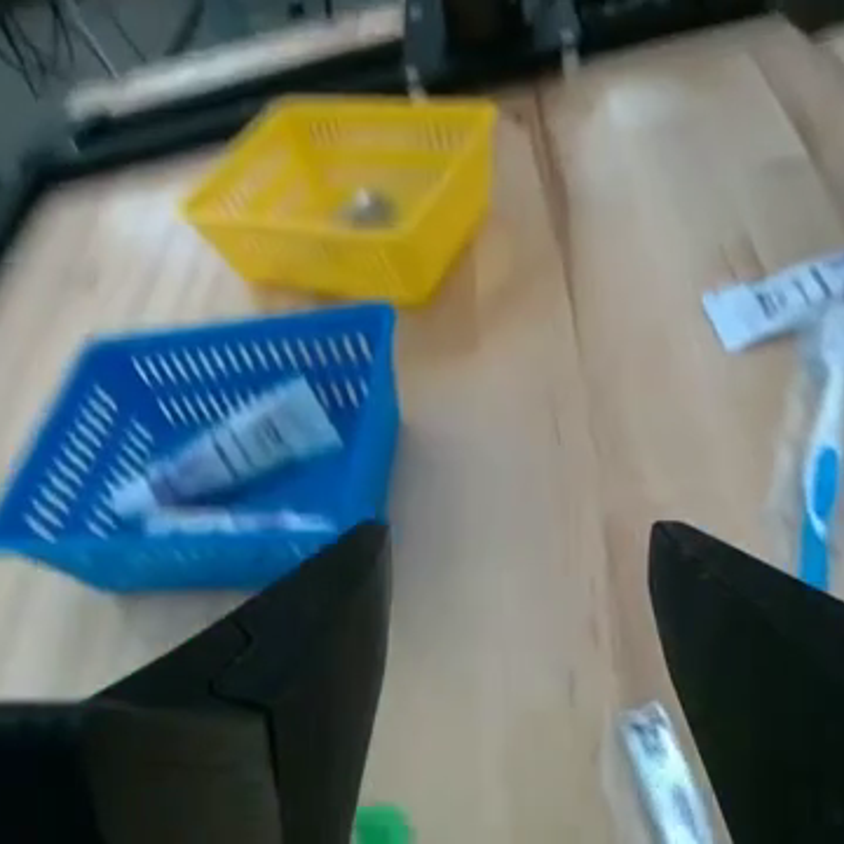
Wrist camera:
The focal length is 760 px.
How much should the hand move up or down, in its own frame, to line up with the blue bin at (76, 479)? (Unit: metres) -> down: 0.076 metres
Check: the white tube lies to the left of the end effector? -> yes
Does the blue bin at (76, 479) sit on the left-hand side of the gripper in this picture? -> yes
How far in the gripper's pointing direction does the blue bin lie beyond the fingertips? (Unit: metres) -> about 0.202 metres
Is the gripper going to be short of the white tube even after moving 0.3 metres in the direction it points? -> no
